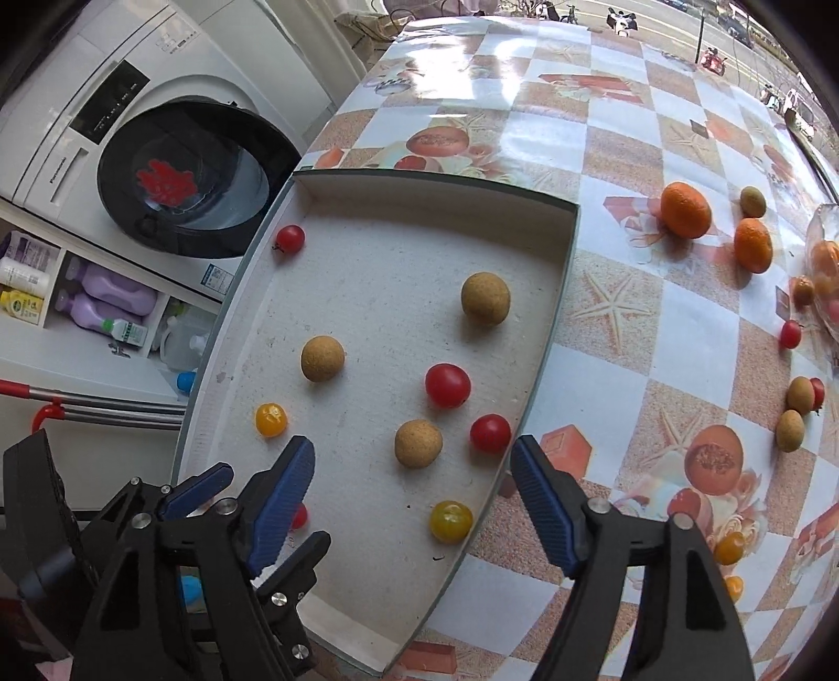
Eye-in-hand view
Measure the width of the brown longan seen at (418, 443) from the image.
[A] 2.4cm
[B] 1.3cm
A
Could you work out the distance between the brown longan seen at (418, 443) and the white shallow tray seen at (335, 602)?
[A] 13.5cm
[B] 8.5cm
A
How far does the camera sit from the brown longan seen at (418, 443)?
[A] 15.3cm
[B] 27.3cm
A
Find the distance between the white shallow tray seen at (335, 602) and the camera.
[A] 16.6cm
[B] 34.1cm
A
